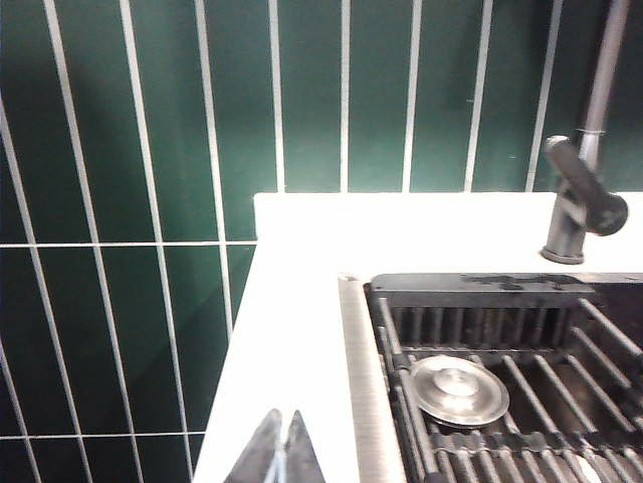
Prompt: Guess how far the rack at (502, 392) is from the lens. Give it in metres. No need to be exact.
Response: About 0.39 metres.

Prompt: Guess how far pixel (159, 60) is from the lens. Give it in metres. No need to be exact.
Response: About 0.51 metres.

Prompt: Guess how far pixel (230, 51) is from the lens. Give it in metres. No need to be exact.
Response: About 0.51 metres.

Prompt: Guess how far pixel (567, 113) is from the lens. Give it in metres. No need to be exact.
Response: About 0.54 metres.

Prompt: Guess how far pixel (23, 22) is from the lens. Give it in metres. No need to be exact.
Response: About 0.49 metres.

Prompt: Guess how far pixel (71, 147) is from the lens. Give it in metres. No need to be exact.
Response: About 0.53 metres.

